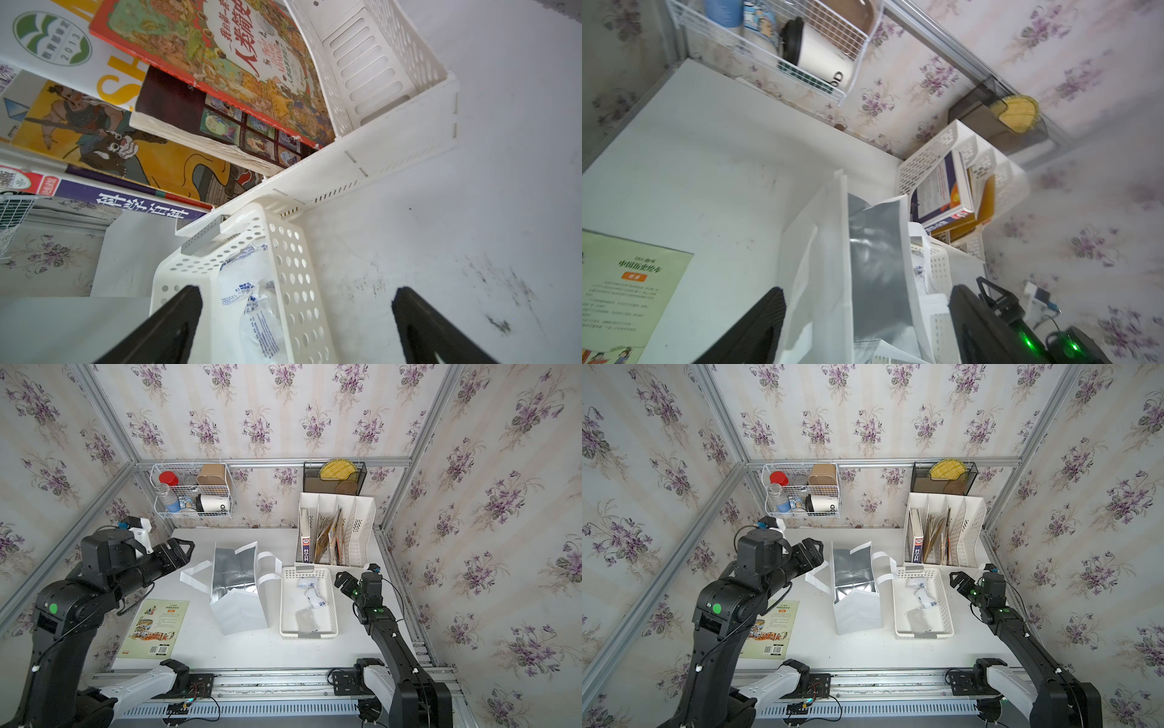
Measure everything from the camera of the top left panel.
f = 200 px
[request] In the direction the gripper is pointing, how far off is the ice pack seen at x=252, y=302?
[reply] 81 millimetres.
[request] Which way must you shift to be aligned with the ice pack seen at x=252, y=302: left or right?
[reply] Left.
